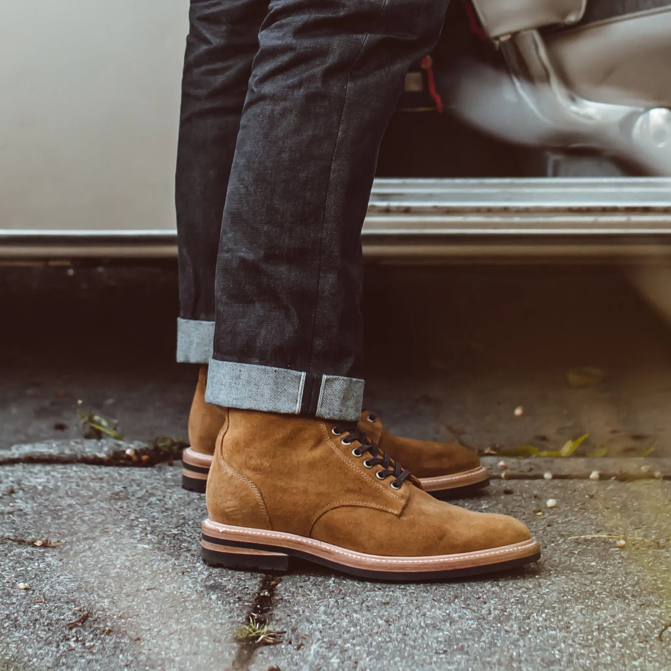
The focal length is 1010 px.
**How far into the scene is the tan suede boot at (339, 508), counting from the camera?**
35.5 inches

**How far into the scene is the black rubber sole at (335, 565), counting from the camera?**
35.7 inches

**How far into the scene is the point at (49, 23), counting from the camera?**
44.7 inches

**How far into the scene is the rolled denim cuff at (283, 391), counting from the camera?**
34.7 inches

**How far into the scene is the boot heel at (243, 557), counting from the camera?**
36.1 inches

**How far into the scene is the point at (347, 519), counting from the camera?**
35.5 inches

